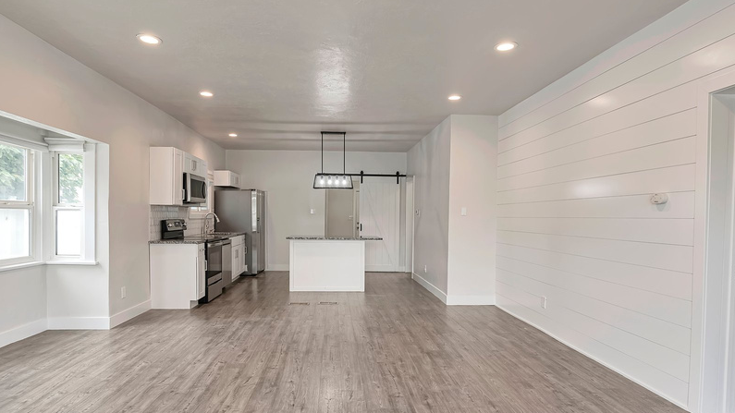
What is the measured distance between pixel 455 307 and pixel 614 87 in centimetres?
328

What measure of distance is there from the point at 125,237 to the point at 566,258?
482cm

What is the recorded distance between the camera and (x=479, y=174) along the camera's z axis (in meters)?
5.77

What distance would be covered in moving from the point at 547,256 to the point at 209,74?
4026 mm

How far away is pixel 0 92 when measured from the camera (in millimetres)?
2945

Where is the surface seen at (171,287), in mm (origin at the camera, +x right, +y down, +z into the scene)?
(-2607, 1083, 5163)

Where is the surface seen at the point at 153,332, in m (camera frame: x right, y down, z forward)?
(-2.30, 1.36, 4.16)

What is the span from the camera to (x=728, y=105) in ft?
8.84

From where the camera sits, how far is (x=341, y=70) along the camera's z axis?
13.1 feet

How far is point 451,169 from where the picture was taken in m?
5.75

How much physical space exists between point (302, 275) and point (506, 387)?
421cm

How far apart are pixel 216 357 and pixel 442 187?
3967 millimetres

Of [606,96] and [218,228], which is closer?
[606,96]

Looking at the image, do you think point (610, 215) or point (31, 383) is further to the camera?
point (610, 215)

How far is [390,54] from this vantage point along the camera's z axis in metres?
3.63

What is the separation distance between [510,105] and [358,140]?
10.0 ft

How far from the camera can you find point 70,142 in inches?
163

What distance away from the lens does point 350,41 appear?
3.37 meters

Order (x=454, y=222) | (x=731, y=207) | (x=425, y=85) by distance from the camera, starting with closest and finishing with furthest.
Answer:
(x=731, y=207) < (x=425, y=85) < (x=454, y=222)

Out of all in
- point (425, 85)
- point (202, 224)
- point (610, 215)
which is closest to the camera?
point (610, 215)

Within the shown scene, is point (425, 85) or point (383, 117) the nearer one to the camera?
point (425, 85)

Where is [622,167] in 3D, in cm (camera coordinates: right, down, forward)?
(207, -31, 338)

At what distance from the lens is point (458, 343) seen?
3.99 m
